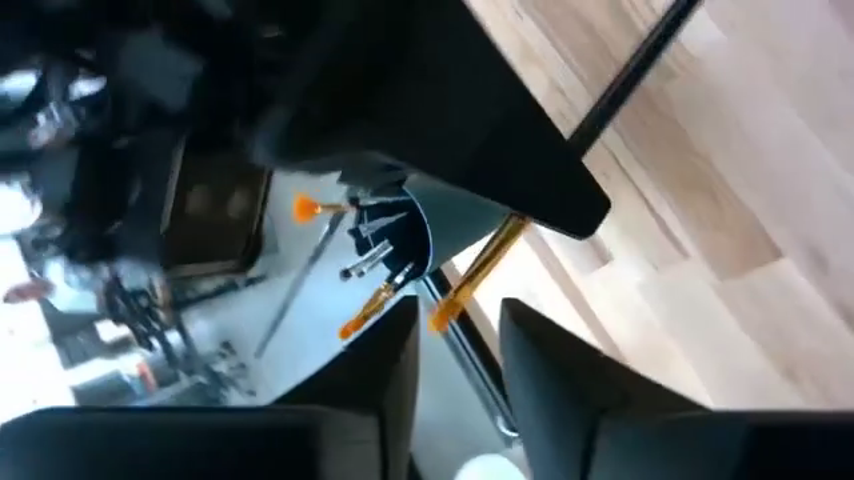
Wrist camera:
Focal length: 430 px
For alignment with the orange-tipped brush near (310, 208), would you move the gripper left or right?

Left.

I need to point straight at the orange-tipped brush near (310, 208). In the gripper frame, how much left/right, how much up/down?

10.2 centimeters left, then 3.1 centimeters down.

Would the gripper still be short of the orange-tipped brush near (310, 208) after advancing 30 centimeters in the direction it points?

No.

